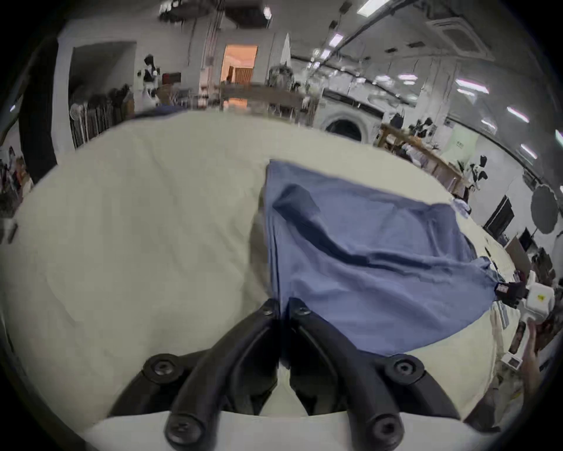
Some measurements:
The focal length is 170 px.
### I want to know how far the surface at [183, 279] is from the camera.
~5.3 in

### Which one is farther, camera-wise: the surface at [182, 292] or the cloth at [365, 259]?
the cloth at [365, 259]

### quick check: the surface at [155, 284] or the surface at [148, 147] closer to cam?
the surface at [155, 284]

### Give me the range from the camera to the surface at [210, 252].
~6.3 in

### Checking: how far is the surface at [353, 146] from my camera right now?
~26.2 in

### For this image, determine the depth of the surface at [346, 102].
~41.1 in

